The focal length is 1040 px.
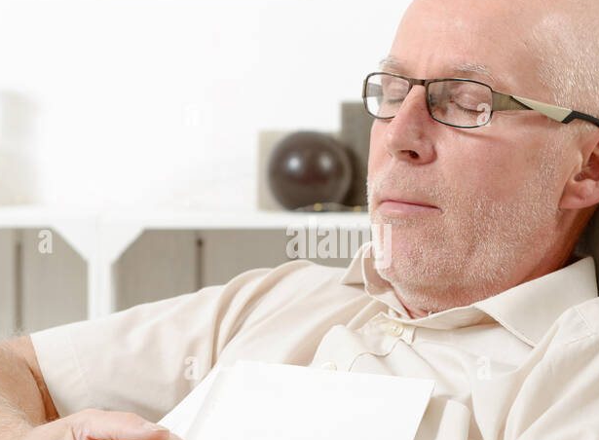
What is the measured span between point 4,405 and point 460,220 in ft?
1.81

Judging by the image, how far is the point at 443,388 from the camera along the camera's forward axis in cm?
107

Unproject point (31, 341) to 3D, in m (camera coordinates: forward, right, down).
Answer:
(1.35, -0.34, 0.16)

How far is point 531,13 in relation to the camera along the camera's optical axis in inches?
44.5

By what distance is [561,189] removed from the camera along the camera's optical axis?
1132 mm

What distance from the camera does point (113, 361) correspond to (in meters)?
1.30

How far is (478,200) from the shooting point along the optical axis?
1.11 meters

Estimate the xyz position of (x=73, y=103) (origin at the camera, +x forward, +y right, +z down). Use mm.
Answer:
(2512, -534, -274)

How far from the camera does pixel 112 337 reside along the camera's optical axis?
4.29 feet

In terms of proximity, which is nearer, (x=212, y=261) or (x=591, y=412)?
(x=591, y=412)

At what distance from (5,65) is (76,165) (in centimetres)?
28

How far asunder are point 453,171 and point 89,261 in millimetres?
1153

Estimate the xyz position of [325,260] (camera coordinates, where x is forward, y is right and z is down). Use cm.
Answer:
(232, 6, 9)

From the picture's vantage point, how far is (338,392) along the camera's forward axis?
1.06 meters

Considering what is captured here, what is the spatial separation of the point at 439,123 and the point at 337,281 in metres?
0.27

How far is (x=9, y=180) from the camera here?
99.4 inches

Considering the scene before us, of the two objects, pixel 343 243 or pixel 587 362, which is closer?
pixel 587 362

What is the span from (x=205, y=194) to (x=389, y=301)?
134cm

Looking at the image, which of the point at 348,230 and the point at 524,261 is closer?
the point at 524,261

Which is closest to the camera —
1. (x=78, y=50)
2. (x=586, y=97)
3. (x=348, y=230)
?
(x=586, y=97)

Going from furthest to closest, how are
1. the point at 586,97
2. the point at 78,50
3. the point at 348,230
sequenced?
the point at 78,50 > the point at 348,230 > the point at 586,97

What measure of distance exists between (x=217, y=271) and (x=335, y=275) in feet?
3.97

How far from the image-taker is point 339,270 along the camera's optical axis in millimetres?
1337
